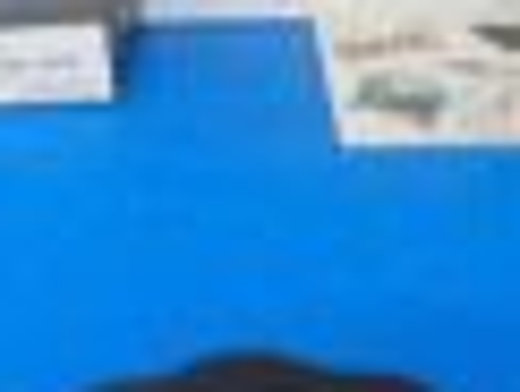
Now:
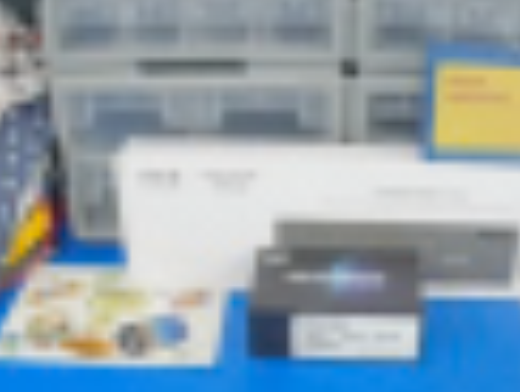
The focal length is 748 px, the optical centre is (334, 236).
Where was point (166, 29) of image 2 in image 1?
out of view
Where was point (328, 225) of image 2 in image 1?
out of view
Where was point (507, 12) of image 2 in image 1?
out of view
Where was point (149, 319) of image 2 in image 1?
out of view
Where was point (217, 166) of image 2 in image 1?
out of view
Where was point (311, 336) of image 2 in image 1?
out of view
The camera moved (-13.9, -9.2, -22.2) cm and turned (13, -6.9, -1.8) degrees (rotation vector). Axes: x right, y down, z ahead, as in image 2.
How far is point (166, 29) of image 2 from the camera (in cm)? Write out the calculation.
Match in image 1: out of view, so can't triangulate
Estimated depth ≈ 66.1 cm
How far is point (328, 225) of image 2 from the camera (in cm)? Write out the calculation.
Match in image 1: out of view, so can't triangulate
Estimated depth ≈ 67.2 cm
